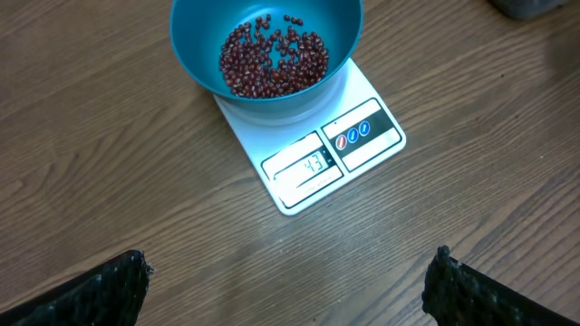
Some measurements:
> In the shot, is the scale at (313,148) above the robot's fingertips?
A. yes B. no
A. yes
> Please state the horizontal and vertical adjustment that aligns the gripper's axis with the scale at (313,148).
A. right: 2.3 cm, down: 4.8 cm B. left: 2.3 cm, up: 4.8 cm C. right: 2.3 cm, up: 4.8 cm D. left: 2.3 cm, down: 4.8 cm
A. right: 2.3 cm, down: 4.8 cm
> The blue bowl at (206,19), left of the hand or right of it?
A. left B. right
A. left
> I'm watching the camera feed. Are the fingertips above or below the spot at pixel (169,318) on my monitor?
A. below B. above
B. above
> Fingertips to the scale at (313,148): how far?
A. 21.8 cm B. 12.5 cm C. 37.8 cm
A. 21.8 cm
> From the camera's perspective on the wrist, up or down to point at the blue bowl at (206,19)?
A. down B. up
B. up
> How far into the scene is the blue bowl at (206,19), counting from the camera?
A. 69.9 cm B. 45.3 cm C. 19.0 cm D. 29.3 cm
D. 29.3 cm
